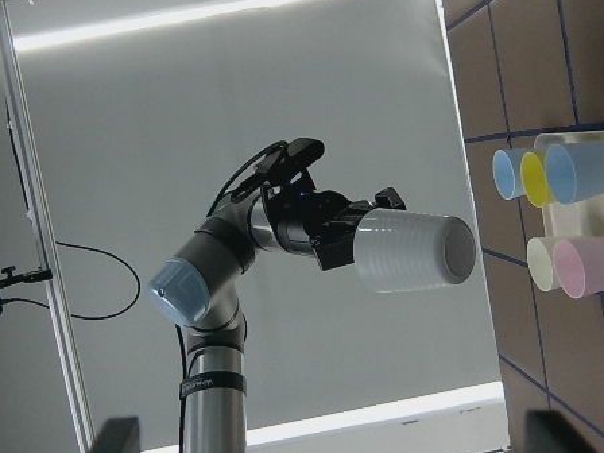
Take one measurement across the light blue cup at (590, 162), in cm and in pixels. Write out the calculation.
True size: about 6.7 cm
Edge pixels: (589, 141), (594, 196)
Size in pixels = sqrt((594 - 589)^2 + (196 - 141)^2) = 55 px
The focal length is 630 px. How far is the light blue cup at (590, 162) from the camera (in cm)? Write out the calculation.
Depth = focal length * true size / size in pixels = 630 * 6.7 / 55 = 76.7 cm
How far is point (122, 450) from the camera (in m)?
0.13
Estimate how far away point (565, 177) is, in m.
0.76
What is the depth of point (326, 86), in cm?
251.7
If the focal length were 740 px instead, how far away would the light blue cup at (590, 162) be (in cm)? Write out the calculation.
Depth = focal length * true size / size in pixels = 740 * 6.7 / 55 = 90.1 cm
